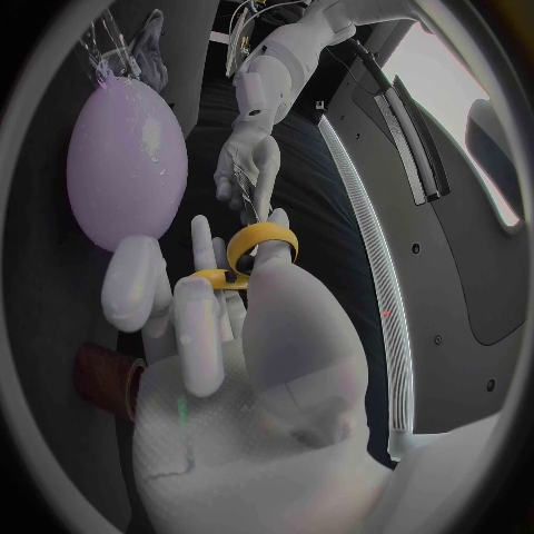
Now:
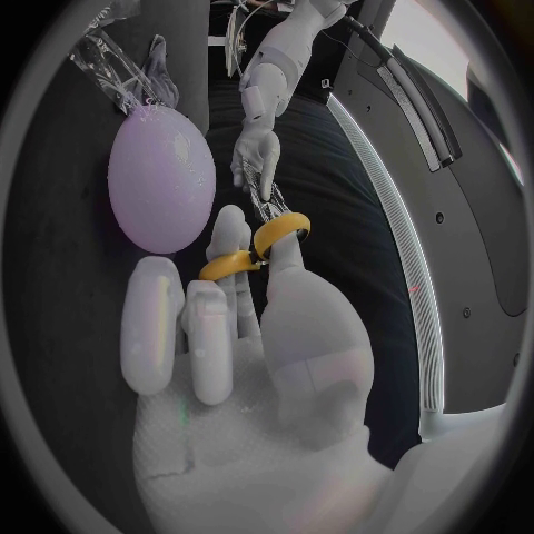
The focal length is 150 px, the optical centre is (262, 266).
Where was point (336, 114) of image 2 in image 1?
[326, 136]
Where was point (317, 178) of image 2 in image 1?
[299, 195]
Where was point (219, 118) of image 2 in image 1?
[210, 116]
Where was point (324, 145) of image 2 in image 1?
[310, 163]
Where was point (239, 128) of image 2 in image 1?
[229, 130]
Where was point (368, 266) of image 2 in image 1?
[342, 288]
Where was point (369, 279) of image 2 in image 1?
[342, 301]
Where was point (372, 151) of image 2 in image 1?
[356, 177]
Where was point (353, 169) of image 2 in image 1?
[335, 192]
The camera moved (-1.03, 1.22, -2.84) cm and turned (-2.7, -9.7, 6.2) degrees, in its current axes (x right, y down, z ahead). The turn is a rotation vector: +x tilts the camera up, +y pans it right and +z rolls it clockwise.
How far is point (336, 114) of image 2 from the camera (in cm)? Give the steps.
In image 1: (326, 136)
Lens distortion: too large to triangulate
Estimated depth ≈ 171.8 cm
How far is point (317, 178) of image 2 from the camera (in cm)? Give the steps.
In image 1: (299, 195)
Lens distortion: too large to triangulate
Estimated depth ≈ 112.9 cm
